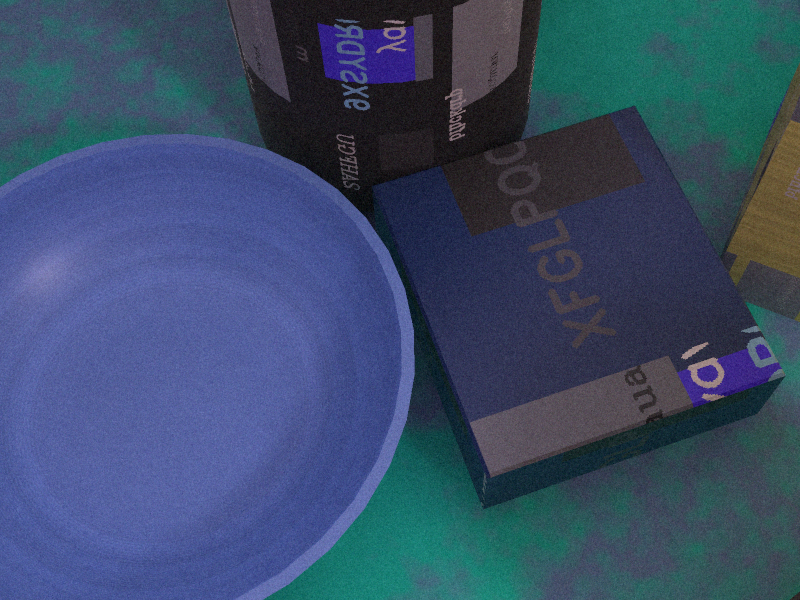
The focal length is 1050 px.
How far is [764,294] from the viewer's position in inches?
10.85

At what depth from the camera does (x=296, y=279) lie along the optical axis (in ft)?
0.91

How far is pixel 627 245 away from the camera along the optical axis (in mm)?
262

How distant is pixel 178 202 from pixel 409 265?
68 millimetres

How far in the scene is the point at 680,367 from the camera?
246 mm

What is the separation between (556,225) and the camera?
0.27 m

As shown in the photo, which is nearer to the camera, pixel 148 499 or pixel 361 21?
pixel 361 21

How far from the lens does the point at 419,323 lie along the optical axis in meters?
0.27

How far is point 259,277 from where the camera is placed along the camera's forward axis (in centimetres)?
28.3

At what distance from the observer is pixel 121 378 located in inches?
10.83

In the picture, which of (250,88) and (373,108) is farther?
(250,88)

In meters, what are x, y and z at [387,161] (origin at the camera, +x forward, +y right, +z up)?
(0.271, -0.003, 0.036)

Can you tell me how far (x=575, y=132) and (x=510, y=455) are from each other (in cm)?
9.2

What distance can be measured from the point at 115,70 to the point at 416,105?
0.403 ft

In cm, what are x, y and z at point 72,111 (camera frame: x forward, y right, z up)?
(32.1, -10.0, 5.8)

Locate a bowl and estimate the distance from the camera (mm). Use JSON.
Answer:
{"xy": [189, 371], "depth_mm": 275}

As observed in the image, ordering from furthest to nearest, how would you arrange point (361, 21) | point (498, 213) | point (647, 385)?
point (498, 213) → point (647, 385) → point (361, 21)

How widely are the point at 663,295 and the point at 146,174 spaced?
0.451 feet
